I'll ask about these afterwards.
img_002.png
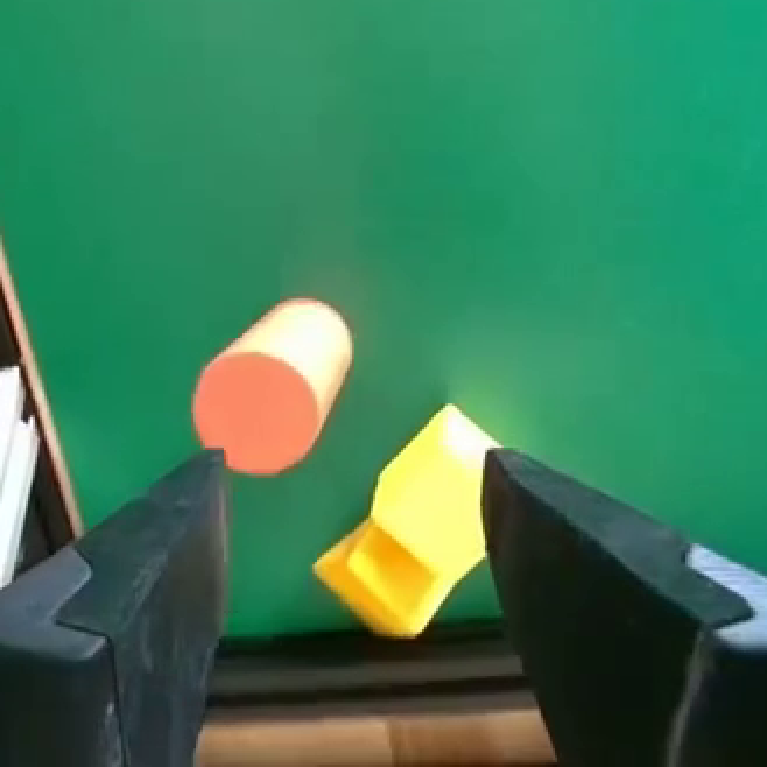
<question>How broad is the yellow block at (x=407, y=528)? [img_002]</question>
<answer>approximately 3.6cm</answer>
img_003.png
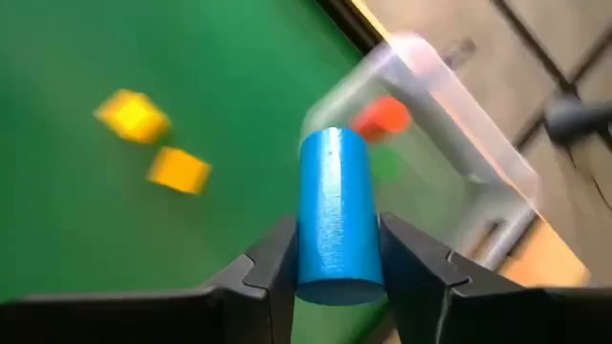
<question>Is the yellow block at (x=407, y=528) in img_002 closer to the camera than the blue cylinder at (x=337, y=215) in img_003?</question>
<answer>no</answer>
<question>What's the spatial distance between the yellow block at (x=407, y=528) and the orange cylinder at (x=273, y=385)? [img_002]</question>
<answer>approximately 6.1cm</answer>
